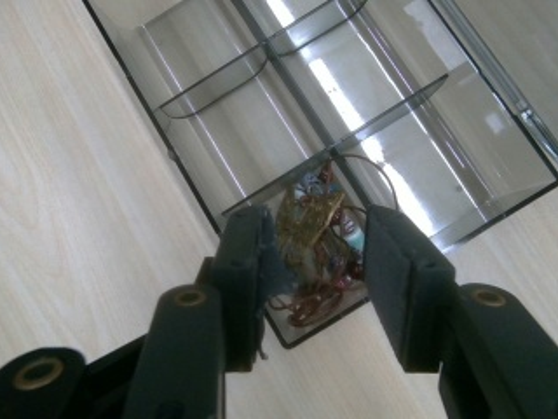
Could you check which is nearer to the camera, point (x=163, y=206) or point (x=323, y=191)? point (x=323, y=191)
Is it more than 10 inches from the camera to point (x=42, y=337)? no
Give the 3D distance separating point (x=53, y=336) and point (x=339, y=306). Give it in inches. 6.0
